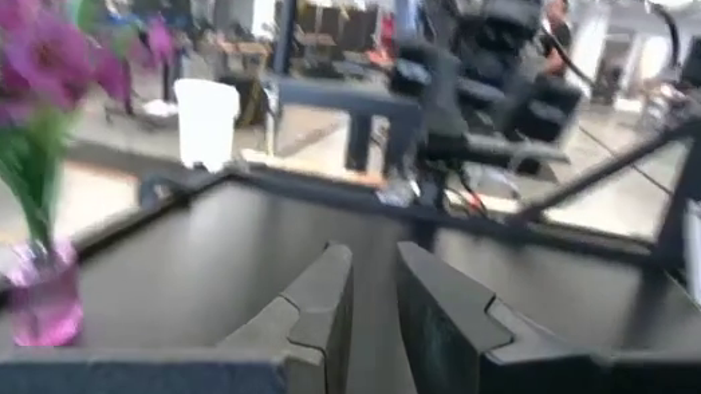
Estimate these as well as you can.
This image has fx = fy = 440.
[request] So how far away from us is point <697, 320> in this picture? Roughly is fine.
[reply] approximately 53 centimeters
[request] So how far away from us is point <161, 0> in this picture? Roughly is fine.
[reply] approximately 384 centimeters
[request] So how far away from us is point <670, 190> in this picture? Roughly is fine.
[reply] approximately 65 centimeters
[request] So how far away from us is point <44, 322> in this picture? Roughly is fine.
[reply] approximately 36 centimeters
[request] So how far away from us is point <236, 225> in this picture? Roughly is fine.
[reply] approximately 61 centimeters
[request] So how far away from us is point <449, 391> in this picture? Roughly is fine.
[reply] approximately 7 centimeters
